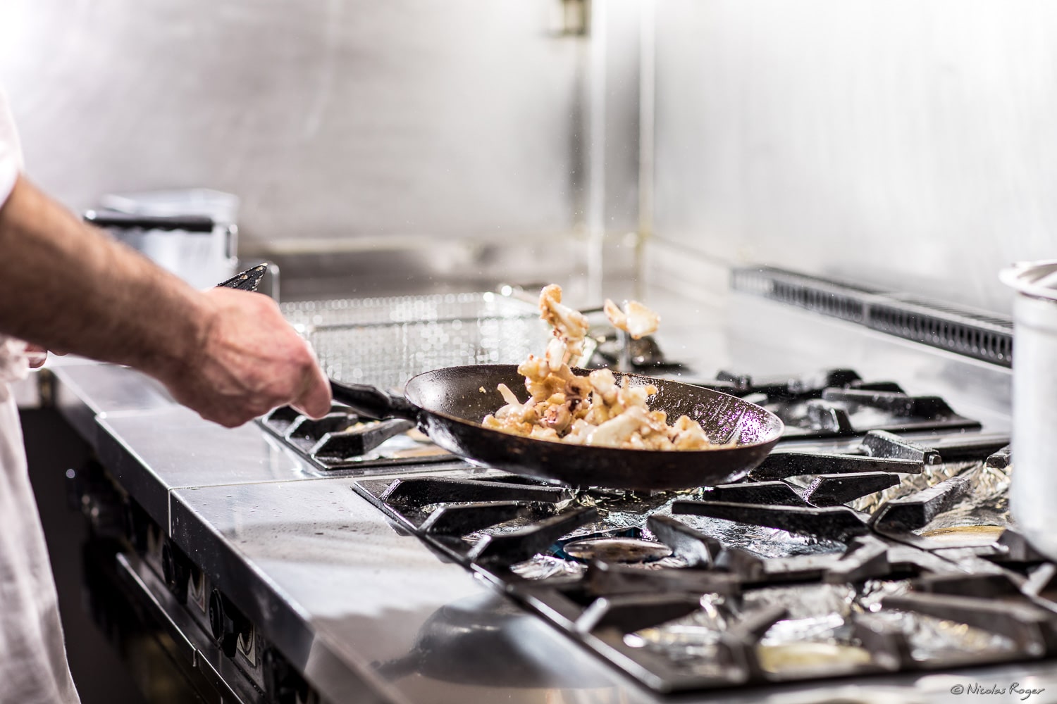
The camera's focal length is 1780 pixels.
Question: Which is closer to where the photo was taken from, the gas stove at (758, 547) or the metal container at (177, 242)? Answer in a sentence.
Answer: The gas stove sits closer.

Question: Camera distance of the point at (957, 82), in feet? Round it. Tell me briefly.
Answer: Roughly 6 ft from the viewpoint.

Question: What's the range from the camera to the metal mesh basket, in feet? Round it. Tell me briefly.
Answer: Somewhere near 7 ft.

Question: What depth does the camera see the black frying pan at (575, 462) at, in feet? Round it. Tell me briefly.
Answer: Estimated at 4 ft.

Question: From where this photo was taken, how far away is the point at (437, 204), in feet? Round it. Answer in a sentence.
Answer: It's roughly 9 ft from the lens.

